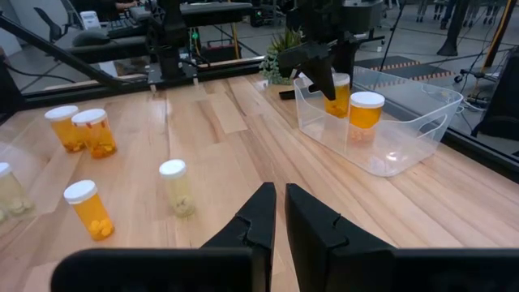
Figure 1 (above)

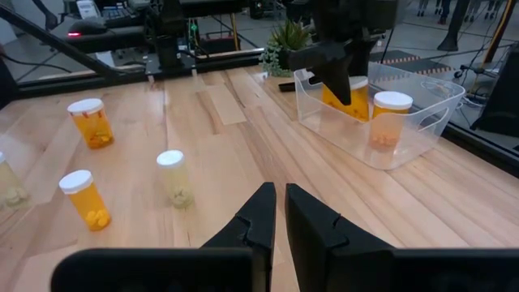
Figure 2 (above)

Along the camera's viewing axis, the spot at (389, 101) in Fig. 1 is 45.3 centimetres out.
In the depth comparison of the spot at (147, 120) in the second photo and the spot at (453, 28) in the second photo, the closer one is the spot at (147, 120) in the second photo.
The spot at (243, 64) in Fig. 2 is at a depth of 74.6 centimetres.
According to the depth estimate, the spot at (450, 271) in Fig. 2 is 3.5 centimetres from the camera.
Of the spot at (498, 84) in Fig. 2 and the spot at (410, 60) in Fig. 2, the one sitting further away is the spot at (410, 60) in Fig. 2.
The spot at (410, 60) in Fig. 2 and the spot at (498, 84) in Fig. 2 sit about 171.6 centimetres from each other.
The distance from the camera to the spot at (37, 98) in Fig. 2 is 61.0 centimetres.
